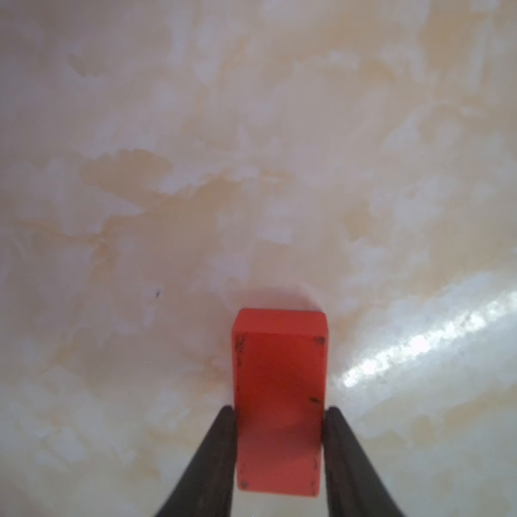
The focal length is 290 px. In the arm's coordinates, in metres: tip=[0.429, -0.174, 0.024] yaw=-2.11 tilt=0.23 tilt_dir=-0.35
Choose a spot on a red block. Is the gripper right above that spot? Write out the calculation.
Red block: pixel (278, 393)
Where the gripper would land: (280, 420)
Error right in the image ≈ -0.001 m
Error up in the image ≈ 0.013 m
Image right, in the arm's axes = (cos(yaw), sin(yaw)) = (cos(-2.11), sin(-2.11)) = (-0.513, -0.858)
Image up, in the arm's axes = (-sin(yaw), cos(yaw)) = (0.858, -0.513)
Move = error right × image right + error up × image up = -0.001 × (-0.513, -0.858) + 0.013 × (0.858, -0.513) = (0.012, -0.006) m
New position = tip + move = (0.429, -0.174) + (0.012, -0.006) = (0.441, -0.180) m
Distance to move = √(0.012² + (-0.006)²) = 0.013 m
Lined up (within 0.02 m)? 0.013 < 0.02, so yes
